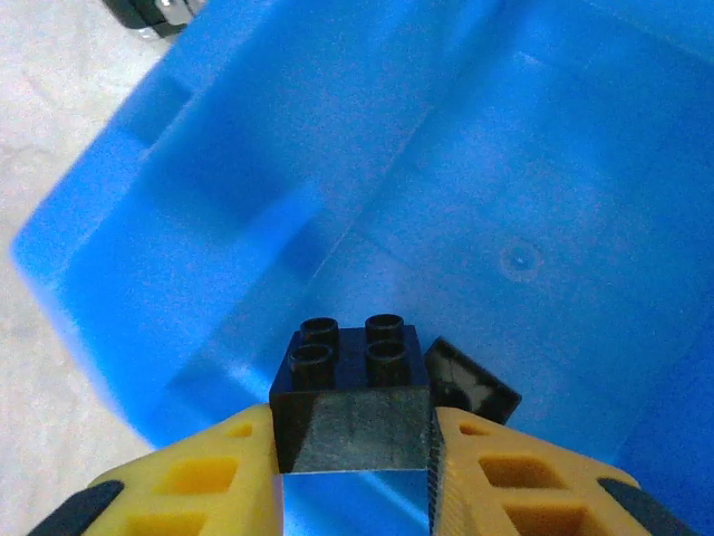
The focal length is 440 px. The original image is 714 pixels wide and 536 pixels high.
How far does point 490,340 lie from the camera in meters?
0.161

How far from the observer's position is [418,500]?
149mm

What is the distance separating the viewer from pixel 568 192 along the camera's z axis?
0.169m

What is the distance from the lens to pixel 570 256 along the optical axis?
0.539 ft

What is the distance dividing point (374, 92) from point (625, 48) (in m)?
0.125

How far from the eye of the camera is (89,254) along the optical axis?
68 millimetres

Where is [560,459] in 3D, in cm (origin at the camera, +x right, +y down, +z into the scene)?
(3.3, 3.0, 6.8)

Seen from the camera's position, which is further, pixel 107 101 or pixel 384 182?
pixel 107 101

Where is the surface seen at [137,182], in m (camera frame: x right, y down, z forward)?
(-0.034, -0.014, 0.069)

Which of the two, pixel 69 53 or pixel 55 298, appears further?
pixel 69 53

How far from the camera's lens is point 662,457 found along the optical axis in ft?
0.429

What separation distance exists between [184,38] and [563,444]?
0.163 metres

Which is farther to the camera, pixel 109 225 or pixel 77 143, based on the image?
pixel 77 143

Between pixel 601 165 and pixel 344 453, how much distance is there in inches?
5.95

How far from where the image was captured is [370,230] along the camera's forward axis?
6.78 inches

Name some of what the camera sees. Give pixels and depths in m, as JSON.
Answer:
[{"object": "black studded brick", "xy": [350, 385], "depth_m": 0.086}, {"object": "blue tray", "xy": [223, 189], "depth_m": 0.089}]

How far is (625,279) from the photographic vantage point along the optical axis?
161mm

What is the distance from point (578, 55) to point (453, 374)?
0.465ft
